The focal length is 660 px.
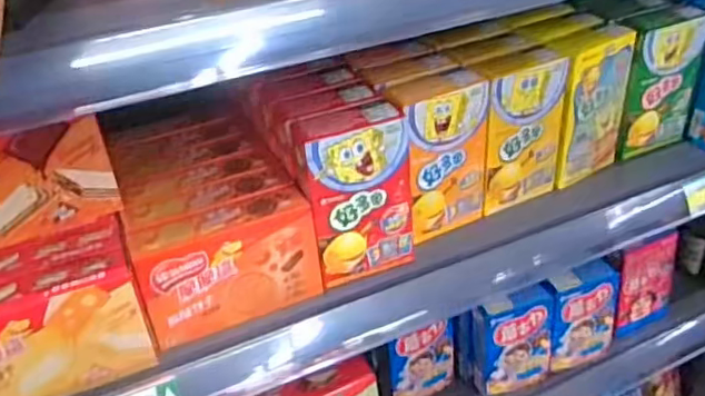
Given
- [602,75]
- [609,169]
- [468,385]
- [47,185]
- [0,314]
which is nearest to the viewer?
[0,314]

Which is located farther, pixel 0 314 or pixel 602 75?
pixel 602 75

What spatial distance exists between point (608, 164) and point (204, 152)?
43.8cm

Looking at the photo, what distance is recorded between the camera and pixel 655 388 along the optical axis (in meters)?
1.028

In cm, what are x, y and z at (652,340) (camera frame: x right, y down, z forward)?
(46.0, 21.9, 101.0)

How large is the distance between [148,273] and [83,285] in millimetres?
47

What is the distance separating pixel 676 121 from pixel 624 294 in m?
0.223

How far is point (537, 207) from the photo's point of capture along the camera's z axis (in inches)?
27.71

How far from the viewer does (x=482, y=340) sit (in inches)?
29.39

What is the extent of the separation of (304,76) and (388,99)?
9.8cm

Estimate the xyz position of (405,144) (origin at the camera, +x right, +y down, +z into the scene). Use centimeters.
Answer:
(4.4, -4.5, 55.0)

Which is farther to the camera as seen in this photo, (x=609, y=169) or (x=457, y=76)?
(x=609, y=169)

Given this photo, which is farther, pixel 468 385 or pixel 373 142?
pixel 468 385

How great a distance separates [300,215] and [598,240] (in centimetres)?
38.5

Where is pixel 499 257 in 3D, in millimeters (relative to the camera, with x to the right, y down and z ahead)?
(157, 63, 702)

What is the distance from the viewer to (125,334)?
504mm

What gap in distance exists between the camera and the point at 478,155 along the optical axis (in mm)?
622

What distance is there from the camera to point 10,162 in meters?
0.496

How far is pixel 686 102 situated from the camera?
2.431ft

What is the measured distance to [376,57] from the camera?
64.3cm

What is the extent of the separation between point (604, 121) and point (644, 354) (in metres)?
0.488

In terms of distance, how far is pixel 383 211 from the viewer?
0.572 m

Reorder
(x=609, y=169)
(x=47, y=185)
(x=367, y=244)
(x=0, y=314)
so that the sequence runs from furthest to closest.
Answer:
(x=609, y=169) > (x=367, y=244) > (x=47, y=185) > (x=0, y=314)
